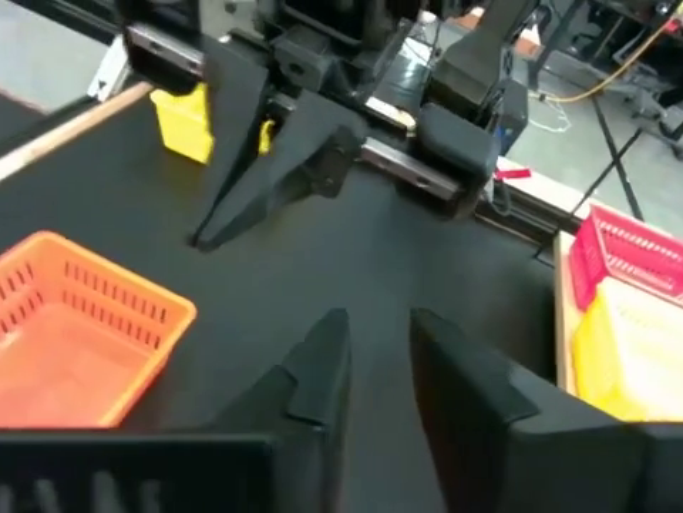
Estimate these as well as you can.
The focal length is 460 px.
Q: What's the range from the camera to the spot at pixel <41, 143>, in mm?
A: The spot at pixel <41, 143> sits about 427 mm away.
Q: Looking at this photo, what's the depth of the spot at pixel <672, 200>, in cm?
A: Around 290.5 cm.
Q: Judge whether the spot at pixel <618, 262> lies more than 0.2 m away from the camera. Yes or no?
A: Yes
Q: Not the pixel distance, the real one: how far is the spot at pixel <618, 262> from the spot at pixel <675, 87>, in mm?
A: That's roughly 4062 mm.
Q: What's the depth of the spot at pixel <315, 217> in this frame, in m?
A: Depth: 0.472 m.
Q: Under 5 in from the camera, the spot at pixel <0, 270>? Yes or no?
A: No
